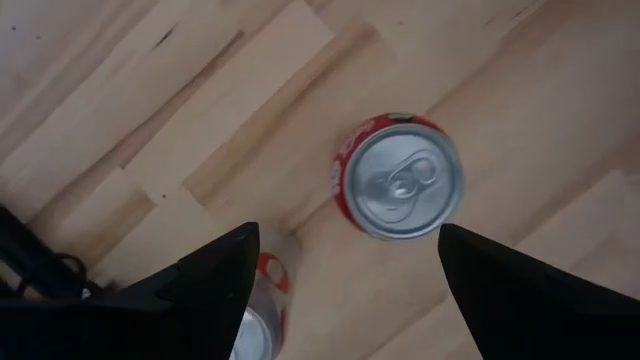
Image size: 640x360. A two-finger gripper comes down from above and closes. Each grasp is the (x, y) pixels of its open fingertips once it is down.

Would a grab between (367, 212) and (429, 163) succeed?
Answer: No

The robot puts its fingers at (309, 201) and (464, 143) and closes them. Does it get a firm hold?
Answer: Yes

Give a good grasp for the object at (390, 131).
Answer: [[341, 231], [437, 107]]

